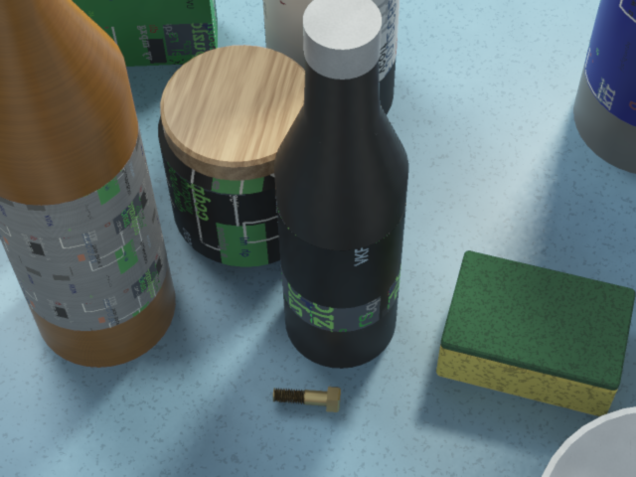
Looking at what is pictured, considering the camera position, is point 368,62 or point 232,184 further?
point 232,184

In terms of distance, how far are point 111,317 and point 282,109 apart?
134 millimetres

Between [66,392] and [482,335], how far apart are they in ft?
0.713

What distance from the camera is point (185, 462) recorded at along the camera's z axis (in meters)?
0.612

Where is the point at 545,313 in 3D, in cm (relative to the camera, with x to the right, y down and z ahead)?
(11.4, 3.8, 61.4)

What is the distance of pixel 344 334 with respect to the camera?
1.997 ft

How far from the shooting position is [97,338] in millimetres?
616

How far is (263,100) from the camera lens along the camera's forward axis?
0.617 meters

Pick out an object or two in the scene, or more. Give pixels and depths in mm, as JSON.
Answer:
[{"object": "sponge", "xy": [537, 333], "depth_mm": 607}, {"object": "jar", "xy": [229, 149], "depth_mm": 601}]

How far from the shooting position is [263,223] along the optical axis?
0.635 m

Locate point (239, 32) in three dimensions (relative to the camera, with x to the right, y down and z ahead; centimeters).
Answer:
(-4.9, -13.1, 77.1)

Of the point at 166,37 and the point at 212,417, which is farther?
the point at 166,37

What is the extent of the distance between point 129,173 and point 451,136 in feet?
0.822

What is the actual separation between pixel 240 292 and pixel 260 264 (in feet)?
0.061

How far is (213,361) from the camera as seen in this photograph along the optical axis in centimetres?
64.3

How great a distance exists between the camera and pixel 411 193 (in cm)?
70.1

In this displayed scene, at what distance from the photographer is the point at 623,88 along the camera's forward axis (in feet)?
2.163

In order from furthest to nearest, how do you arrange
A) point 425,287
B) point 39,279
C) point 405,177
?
point 425,287
point 39,279
point 405,177
